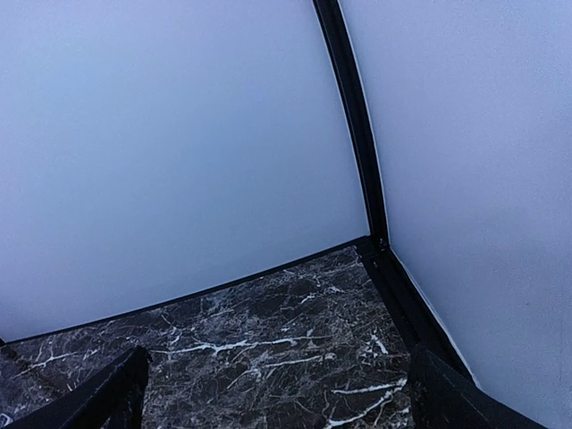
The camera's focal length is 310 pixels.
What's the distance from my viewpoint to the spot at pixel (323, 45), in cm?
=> 43.2 cm
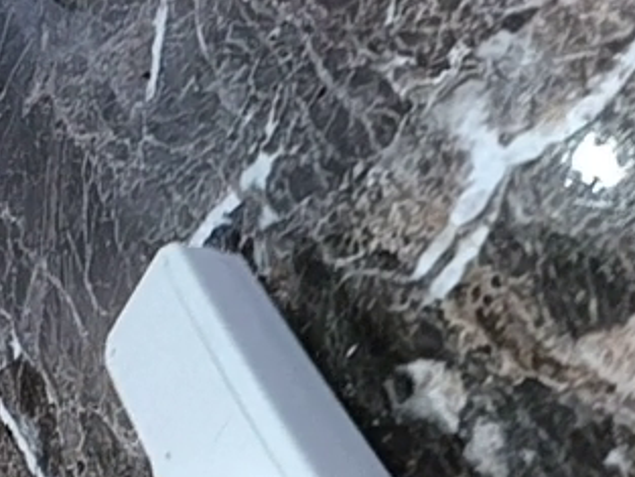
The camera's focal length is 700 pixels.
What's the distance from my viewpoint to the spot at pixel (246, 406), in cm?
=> 11.6 cm
